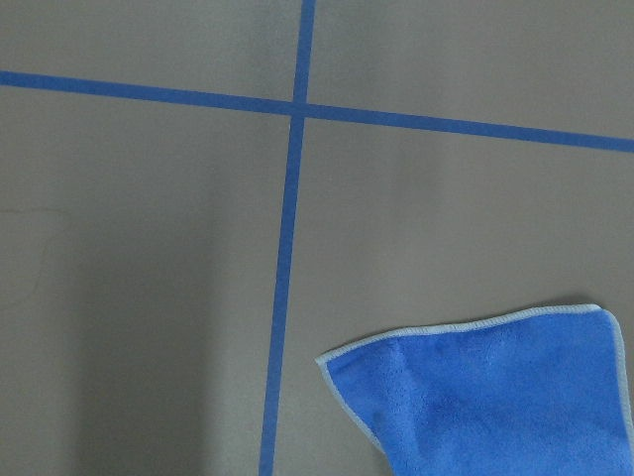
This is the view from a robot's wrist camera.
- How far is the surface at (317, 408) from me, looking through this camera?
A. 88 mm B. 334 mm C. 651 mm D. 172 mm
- B
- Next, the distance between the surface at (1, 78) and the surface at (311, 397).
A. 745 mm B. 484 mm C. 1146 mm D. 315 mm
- D
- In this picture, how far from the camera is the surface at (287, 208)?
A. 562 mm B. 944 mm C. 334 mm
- C
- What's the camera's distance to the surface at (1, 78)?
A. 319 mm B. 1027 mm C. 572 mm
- A
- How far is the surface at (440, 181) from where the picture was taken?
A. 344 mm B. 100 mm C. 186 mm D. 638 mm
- A
